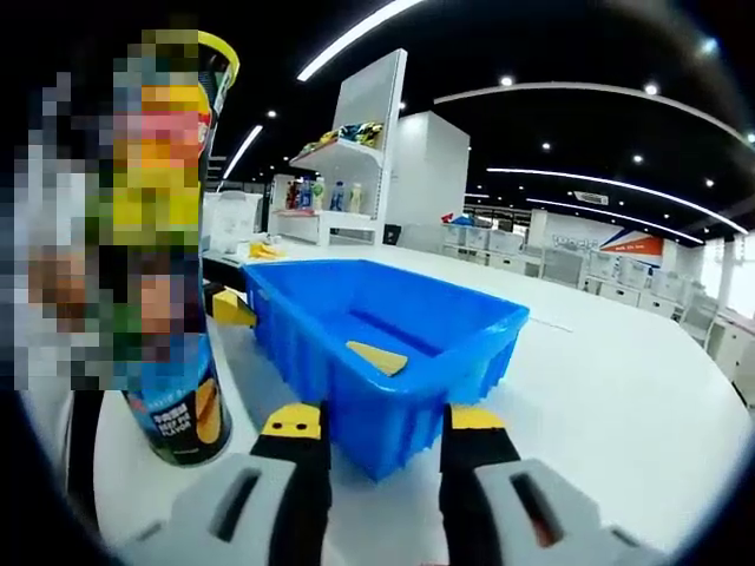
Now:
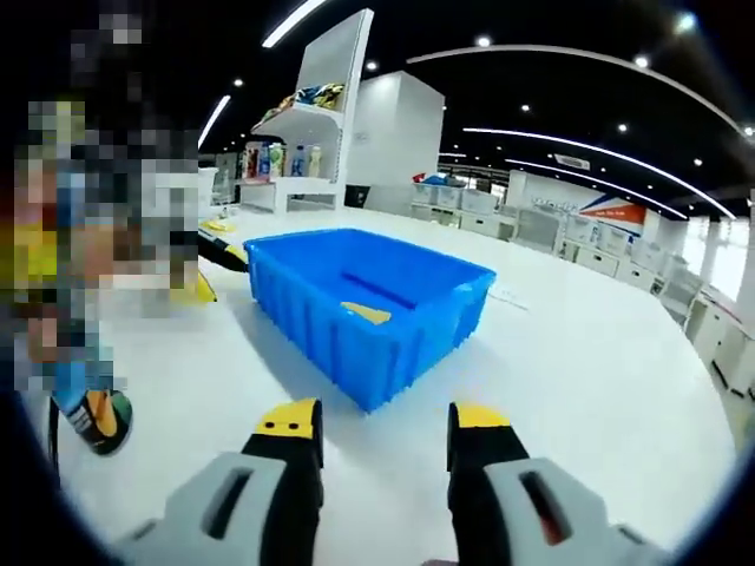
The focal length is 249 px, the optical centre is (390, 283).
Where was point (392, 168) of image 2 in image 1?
[421, 207]
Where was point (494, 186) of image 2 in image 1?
[516, 227]
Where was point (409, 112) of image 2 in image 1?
[437, 152]
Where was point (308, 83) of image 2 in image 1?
[348, 119]
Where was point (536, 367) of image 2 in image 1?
[590, 370]
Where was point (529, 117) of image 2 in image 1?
[548, 155]
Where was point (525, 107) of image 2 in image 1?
[546, 146]
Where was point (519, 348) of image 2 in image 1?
[575, 358]
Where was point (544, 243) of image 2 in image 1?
[568, 281]
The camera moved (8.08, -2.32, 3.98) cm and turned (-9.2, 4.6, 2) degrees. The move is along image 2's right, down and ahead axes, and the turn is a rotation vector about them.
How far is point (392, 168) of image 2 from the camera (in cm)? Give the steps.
Match in image 1: (421, 207)
Lens distortion: too large to triangulate
Depth by eye ~ 273.1 cm
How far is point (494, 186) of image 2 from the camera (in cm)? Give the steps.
Match in image 1: (516, 227)
Lens distortion: too large to triangulate
Depth by eye ~ 547.3 cm
